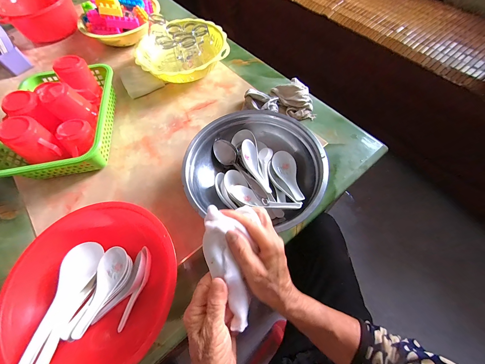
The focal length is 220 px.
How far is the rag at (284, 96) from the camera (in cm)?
53.7
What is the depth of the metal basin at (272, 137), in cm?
44.0
